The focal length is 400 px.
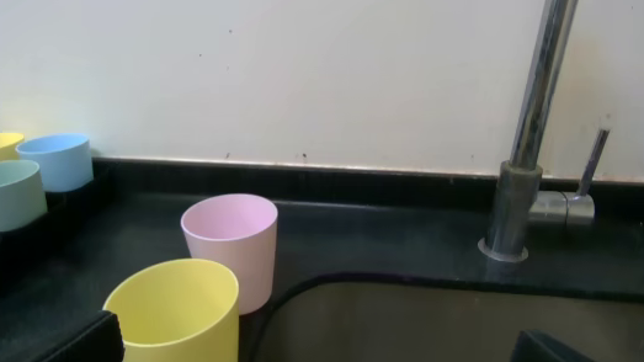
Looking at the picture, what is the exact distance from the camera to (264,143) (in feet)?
1.676

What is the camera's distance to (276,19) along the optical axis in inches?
17.72

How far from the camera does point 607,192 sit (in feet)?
1.538

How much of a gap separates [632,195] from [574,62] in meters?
0.170

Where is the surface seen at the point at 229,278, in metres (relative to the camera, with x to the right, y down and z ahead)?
(-0.059, 0.062, 0.252)

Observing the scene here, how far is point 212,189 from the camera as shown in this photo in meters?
0.522

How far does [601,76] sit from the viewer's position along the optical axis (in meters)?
0.440

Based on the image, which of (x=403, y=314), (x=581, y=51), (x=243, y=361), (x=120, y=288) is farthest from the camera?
(x=581, y=51)

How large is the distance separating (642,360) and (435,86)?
0.318 m

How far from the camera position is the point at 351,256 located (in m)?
0.405

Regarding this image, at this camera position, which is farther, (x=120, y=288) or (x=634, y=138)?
(x=634, y=138)

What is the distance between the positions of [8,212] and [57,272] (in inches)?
2.89

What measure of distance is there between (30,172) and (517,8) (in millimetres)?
532

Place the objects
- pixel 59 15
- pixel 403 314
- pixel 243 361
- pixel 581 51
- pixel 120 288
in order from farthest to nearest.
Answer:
pixel 59 15 > pixel 581 51 > pixel 403 314 > pixel 243 361 > pixel 120 288

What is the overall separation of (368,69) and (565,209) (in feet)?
0.819

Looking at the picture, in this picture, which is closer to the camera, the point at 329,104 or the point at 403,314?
the point at 403,314

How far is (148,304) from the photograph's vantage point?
0.253 m

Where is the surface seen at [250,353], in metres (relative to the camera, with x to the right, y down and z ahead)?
(-0.054, 0.130, 0.294)

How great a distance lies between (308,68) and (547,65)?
0.789 feet

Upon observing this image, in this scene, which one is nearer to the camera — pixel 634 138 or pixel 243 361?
pixel 243 361

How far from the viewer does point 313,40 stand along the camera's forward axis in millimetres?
454

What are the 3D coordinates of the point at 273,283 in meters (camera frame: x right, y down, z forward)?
(-0.045, 0.095, 0.368)

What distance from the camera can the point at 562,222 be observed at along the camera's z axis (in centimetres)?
40.1
